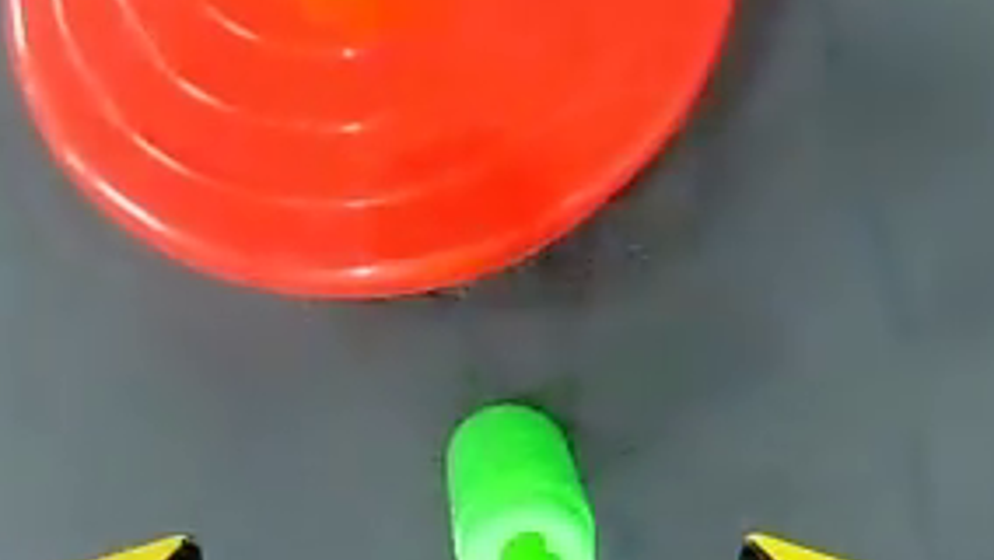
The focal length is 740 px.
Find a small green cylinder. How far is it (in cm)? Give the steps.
Position in the image: (519, 505)
Endpoints: (454, 519), (586, 502)
Apparent span = √((586 − 454)² + (519 − 502)²) = 133 px
Actual span ≈ 2.2 cm
Distance from the camera = focal length × actual span ÷ apparent span = 740 × 2.2 ÷ 133 = 12.2 cm
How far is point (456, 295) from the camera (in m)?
0.161
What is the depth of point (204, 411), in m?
0.162
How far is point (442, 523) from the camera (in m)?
0.166
